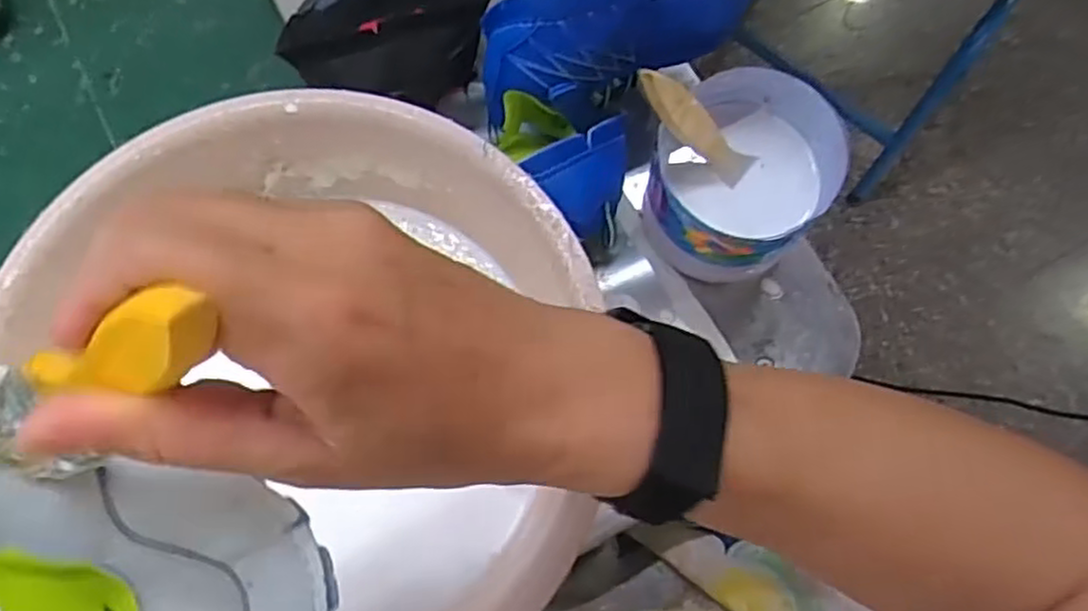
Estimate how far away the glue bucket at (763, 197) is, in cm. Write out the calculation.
Edges: (746, 66), (746, 278)
True span ≈ 13.1 cm
Span in pixels = 278 - 66 = 212 px
Focal length ≈ 750 px
Depth = focal length * true span / span in pixels = 750 * 13.1 / 212 = 46.3 cm
